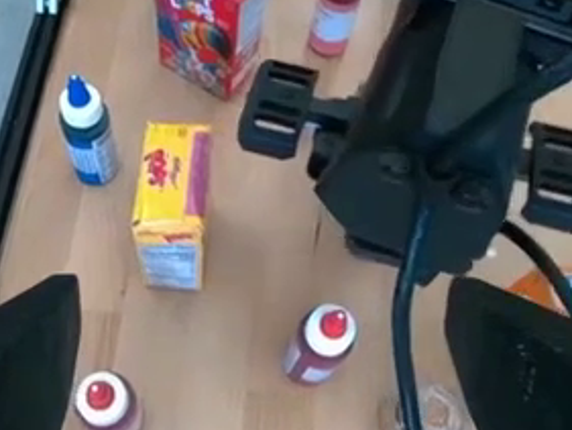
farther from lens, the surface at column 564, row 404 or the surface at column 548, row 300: surface at column 548, row 300
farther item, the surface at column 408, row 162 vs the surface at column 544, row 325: surface at column 408, row 162
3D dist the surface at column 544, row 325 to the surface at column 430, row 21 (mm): 155
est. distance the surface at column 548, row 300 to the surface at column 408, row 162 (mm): 215
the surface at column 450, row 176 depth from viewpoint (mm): 211
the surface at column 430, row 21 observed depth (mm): 224
